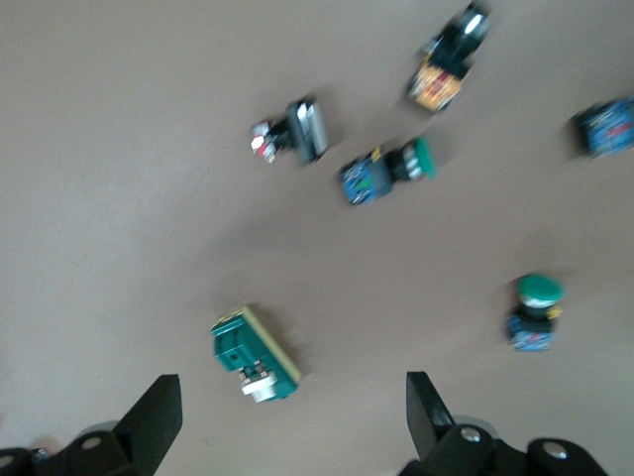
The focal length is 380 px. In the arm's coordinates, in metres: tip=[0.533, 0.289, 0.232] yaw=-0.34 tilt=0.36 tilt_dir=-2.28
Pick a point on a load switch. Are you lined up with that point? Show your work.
Load switch: at (254, 355)
Spot straight below the gripper: (337, 197)
Gap right in the image ≈ -0.085 m
Gap up in the image ≈ -0.169 m
Image right, in the arm's axes = (cos(yaw), sin(yaw)) = (cos(-0.34), sin(-0.34)) = (0.943, -0.333)
Image up, in the arm's axes = (-sin(yaw), cos(yaw)) = (0.333, 0.943)
Move = gap right × image right + gap up × image up = -0.085 × (0.943, -0.333) + (-0.169) × (0.333, 0.943) = (-0.136, -0.131) m
Goal = tip + move = (0.533, 0.289) + (-0.136, -0.131) = (0.397, 0.158) m
Distance to move = √((-0.136)² + (-0.131)²) = 0.189 m
Lined up (within 0.02 m)? 0.189 ≥ 0.02, so no
